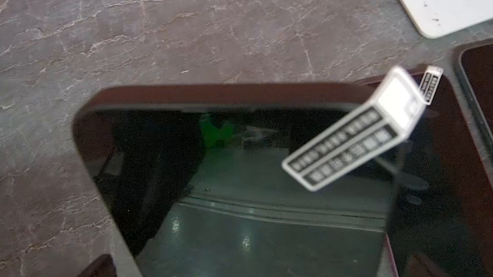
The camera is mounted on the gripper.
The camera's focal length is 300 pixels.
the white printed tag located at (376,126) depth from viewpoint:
2.2 inches
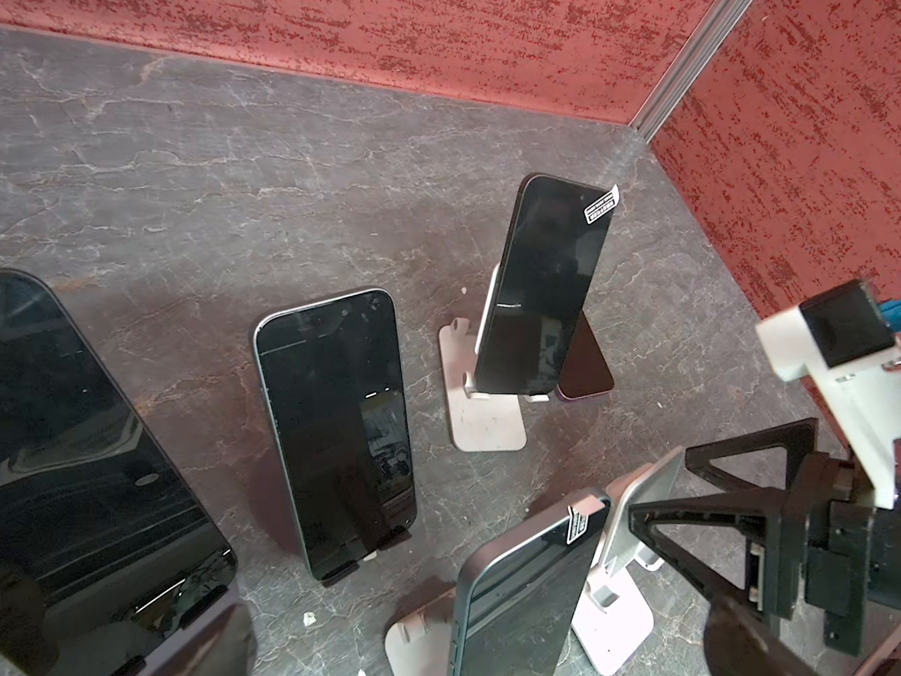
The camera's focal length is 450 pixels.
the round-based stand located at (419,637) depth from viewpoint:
10.6 inches
